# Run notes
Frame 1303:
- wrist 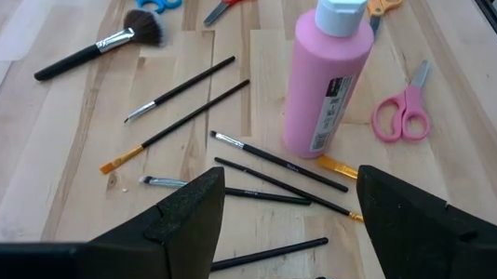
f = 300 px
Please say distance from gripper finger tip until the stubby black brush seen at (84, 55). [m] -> Approximately 0.337 m.
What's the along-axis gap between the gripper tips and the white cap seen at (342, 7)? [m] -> Approximately 0.076 m.
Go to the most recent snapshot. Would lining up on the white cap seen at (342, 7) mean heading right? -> Yes.
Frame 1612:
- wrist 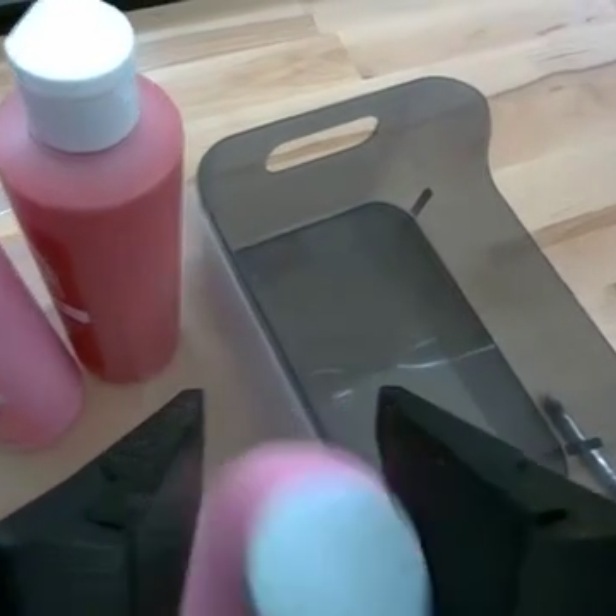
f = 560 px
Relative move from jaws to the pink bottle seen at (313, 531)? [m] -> Right by 0.001 m, down by 0.006 m and back by 0.028 m.
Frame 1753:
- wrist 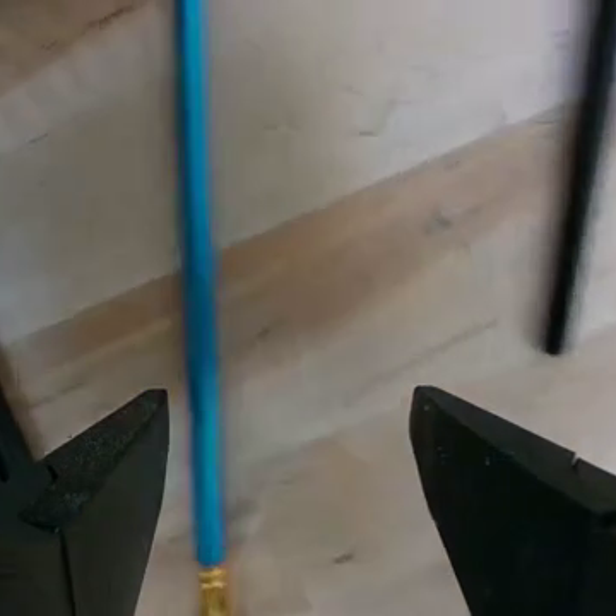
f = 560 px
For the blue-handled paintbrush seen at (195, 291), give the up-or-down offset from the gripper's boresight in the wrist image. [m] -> Up by 0.021 m.
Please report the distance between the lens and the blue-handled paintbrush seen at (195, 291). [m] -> Approximately 0.111 m.
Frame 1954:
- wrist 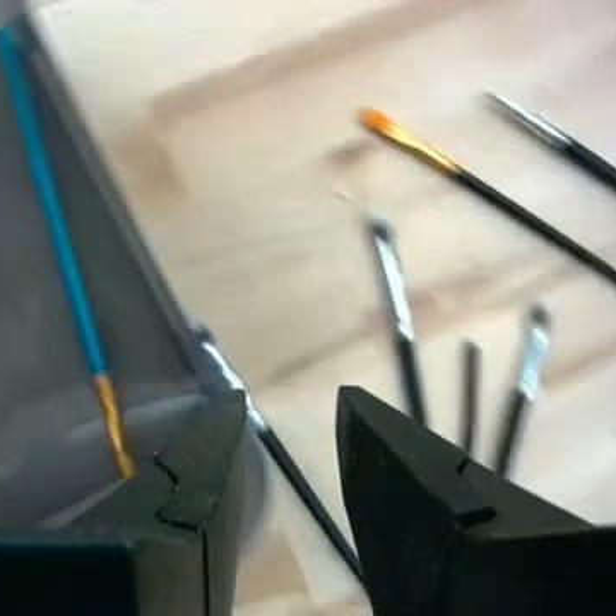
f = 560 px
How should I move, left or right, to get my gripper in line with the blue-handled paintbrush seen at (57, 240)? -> Left.
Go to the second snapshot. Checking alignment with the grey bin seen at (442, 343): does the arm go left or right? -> Right.
